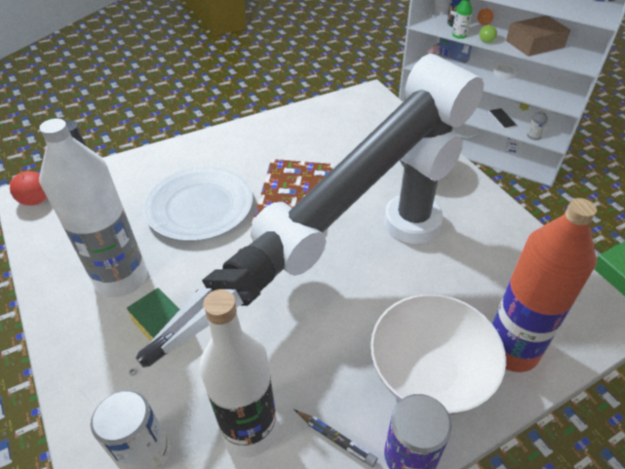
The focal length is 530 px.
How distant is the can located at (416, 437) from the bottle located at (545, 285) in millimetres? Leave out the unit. 245
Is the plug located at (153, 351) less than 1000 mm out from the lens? yes
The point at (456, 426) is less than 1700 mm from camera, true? yes
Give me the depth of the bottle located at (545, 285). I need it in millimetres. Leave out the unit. 640
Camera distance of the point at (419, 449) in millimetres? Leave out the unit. 607
